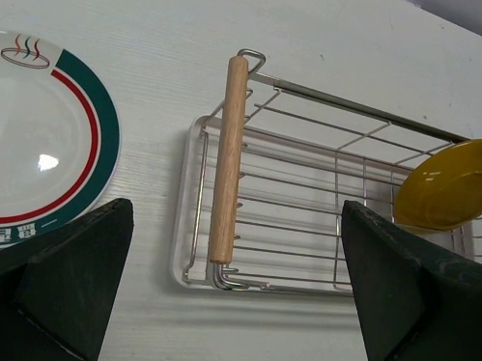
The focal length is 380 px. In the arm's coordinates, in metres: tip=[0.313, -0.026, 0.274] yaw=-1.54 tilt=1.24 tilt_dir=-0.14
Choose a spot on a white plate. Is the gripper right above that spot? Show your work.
White plate: at (34, 140)
Where the gripper would land: (129, 255)
Offset right in the picture ≈ -0.099 m
Offset up in the picture ≈ 0.101 m
Picture right, in the arm's axes = (cos(yaw), sin(yaw)) = (cos(-1.54), sin(-1.54)) = (0.031, -1.000)
Picture up, in the arm's axes = (-sin(yaw), cos(yaw)) = (1.000, 0.031)
Move = offset right · picture right + offset up · picture up = -0.099 · (0.031, -1.000) + 0.101 · (1.000, 0.031) = (0.098, 0.102) m
Goal = tip + move = (0.313, -0.026) + (0.098, 0.102) = (0.411, 0.076) m
Distance to move = √(0.098² + 0.102²) = 0.141 m
Lined up (within 0.02 m)? 0.141 ≥ 0.02, so no
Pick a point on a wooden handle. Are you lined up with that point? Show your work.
Wooden handle: at (231, 137)
Where the gripper would land: (129, 255)
Offset right in the picture ≈ 0.031 m
Offset up in the picture ≈ 0.065 m
Picture right, in the arm's axes = (cos(yaw), sin(yaw)) = (cos(-1.54), sin(-1.54)) = (0.031, -1.000)
Picture up, in the arm's axes = (-sin(yaw), cos(yaw)) = (1.000, 0.031)
Move = offset right · picture right + offset up · picture up = 0.031 · (0.031, -1.000) + 0.065 · (1.000, 0.031) = (0.066, -0.029) m
Goal = tip + move = (0.313, -0.026) + (0.066, -0.029) = (0.379, -0.055) m
Distance to move = √(0.066² + (-0.029)²) = 0.072 m
Lined up (within 0.02 m)? 0.072 ≥ 0.02, so no
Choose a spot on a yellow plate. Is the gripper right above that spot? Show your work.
Yellow plate: at (459, 183)
Where the gripper would land: (129, 255)
Offset right in the picture ≈ 0.330 m
Offset up in the picture ≈ 0.081 m
Picture right, in the arm's axes = (cos(yaw), sin(yaw)) = (cos(-1.54), sin(-1.54)) = (0.031, -1.000)
Picture up, in the arm's axes = (-sin(yaw), cos(yaw)) = (1.000, 0.031)
Move = offset right · picture right + offset up · picture up = 0.330 · (0.031, -1.000) + 0.081 · (1.000, 0.031) = (0.091, -0.327) m
Goal = tip + move = (0.313, -0.026) + (0.091, -0.327) = (0.404, -0.353) m
Distance to move = √(0.091² + (-0.327)²) = 0.339 m
Lined up (within 0.02 m)? 0.339 ≥ 0.02, so no
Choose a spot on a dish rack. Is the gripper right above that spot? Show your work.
Dish rack: at (271, 169)
Where the gripper would land: (129, 255)
Offset right in the picture ≈ 0.154 m
Offset up in the picture ≈ 0.106 m
Picture right, in the arm's axes = (cos(yaw), sin(yaw)) = (cos(-1.54), sin(-1.54)) = (0.031, -1.000)
Picture up, in the arm's axes = (-sin(yaw), cos(yaw)) = (1.000, 0.031)
Move = offset right · picture right + offset up · picture up = 0.154 · (0.031, -1.000) + 0.106 · (1.000, 0.031) = (0.111, -0.151) m
Goal = tip + move = (0.313, -0.026) + (0.111, -0.151) = (0.424, -0.177) m
Distance to move = √(0.111² + (-0.151)²) = 0.187 m
Lined up (within 0.02 m)? 0.187 ≥ 0.02, so no
